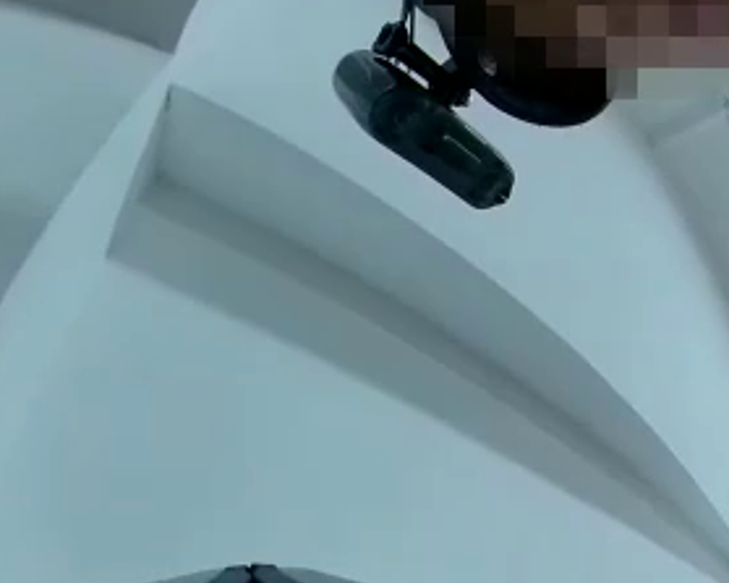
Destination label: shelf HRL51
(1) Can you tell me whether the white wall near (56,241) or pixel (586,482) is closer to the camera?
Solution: the white wall near (56,241)
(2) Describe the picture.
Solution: A pale, bluish-white surface with a long angled recess fills the view, with a dark rounded device near the top and a pixelated patch in the upper right corner.
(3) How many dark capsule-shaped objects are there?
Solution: One
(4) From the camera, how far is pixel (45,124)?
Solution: about 24.9 centimetres
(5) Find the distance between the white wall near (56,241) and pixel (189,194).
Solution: about 27.1 centimetres
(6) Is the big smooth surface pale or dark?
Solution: Pale
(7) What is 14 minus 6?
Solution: 8
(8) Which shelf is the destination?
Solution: HRL51
